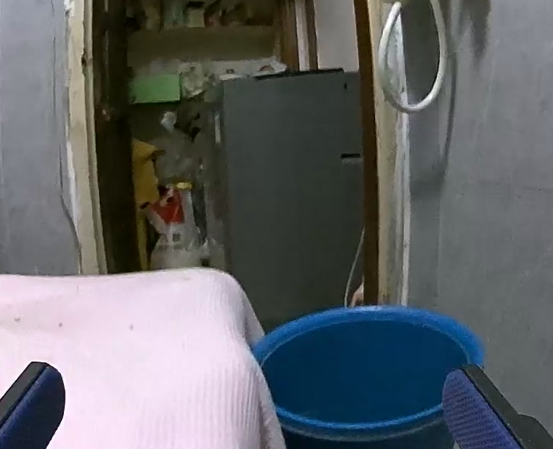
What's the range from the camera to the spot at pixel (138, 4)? 2006 mm.
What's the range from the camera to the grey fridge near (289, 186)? 1377 mm.
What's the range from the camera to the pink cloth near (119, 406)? 245 mm.
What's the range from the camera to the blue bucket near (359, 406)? 620 mm.
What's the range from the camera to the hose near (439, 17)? 863 mm.
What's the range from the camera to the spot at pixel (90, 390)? 255 mm.
